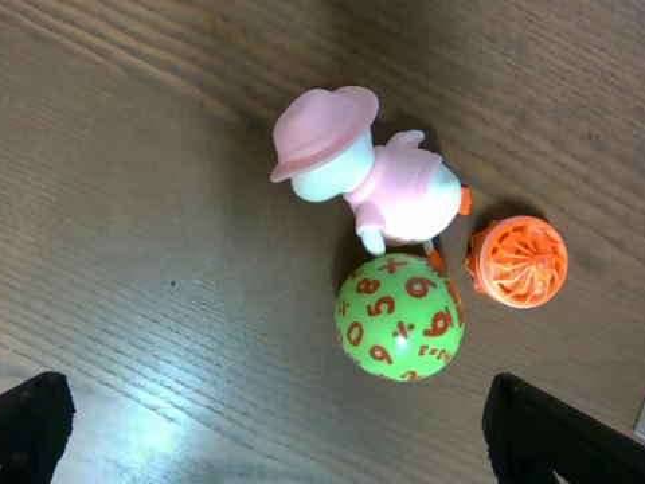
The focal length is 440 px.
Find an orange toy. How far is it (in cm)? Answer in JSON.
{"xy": [516, 262], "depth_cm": 24.4}
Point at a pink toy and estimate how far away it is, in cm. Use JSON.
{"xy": [406, 196], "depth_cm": 22.2}
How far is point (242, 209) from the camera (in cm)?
26.1
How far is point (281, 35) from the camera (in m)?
0.26
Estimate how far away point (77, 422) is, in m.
0.26
